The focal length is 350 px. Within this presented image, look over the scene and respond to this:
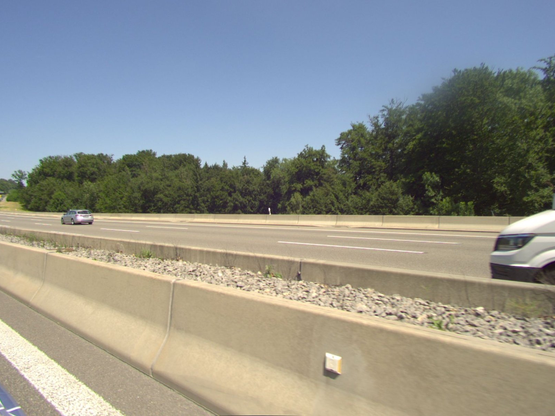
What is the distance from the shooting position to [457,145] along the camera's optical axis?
48.6m

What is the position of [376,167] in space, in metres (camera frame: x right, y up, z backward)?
(17.58, 7.00, -62.50)

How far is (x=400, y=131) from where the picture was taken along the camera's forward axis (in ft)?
205

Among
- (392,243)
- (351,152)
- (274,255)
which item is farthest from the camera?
(351,152)

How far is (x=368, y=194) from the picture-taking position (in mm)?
57151

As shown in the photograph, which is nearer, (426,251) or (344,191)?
(426,251)

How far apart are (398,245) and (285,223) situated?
16.4 metres

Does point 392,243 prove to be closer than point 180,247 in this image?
No

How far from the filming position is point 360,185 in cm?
7256

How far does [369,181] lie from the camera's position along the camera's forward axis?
204 feet

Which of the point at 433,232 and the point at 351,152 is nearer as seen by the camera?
the point at 433,232

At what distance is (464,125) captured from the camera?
45797 mm

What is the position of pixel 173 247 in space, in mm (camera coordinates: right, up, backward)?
(-3921, -1455, -12863)

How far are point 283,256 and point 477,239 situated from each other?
9.51 meters

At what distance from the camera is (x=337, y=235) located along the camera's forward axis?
58.5ft

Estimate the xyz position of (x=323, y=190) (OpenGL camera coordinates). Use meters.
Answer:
(8.74, 3.16, -66.67)

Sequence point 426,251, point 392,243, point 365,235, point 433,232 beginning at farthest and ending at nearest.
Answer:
point 433,232 > point 365,235 > point 392,243 > point 426,251

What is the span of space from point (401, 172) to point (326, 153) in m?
14.5

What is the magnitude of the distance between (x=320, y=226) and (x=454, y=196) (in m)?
31.1

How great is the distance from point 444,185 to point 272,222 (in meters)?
32.6

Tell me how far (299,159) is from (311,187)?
5.85m

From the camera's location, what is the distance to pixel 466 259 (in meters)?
9.58

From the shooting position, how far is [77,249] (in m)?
8.04
